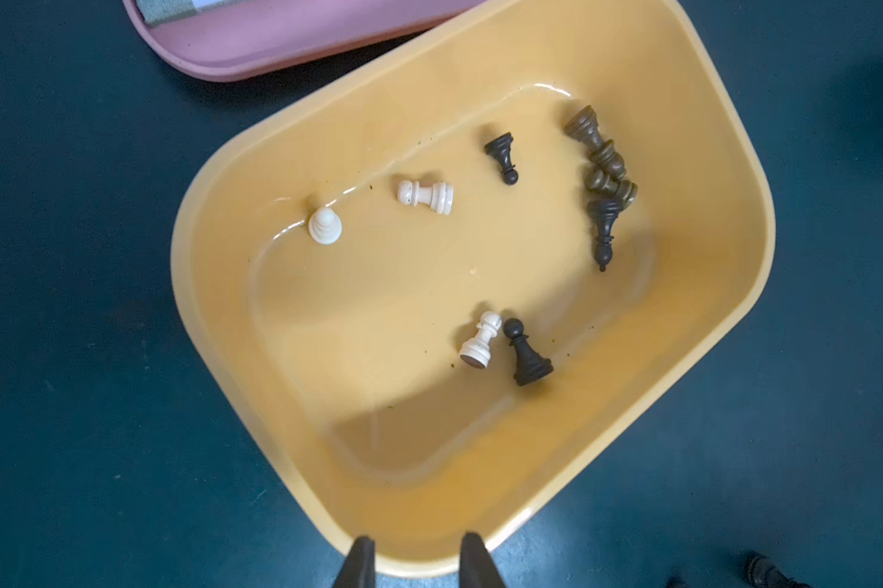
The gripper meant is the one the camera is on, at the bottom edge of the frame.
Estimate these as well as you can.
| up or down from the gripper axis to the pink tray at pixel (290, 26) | up |
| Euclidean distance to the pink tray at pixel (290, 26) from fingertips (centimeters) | 22.5 |
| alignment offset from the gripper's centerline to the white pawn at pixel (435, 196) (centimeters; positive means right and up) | (1.0, 5.6) |
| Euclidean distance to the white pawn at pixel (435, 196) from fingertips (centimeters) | 16.2 |
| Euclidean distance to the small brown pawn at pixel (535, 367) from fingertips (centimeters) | 13.2 |
